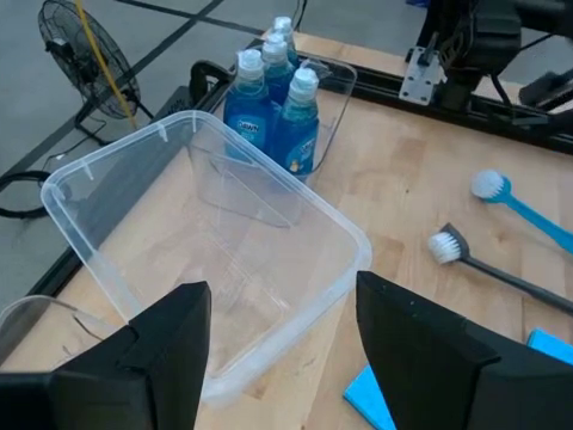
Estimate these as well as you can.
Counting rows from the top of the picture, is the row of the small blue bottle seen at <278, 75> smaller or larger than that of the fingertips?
smaller
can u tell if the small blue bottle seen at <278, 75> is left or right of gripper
right
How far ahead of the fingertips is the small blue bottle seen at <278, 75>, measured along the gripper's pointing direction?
~17.2 in
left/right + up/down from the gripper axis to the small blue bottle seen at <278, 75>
1.4 in to the right, 2.3 in up
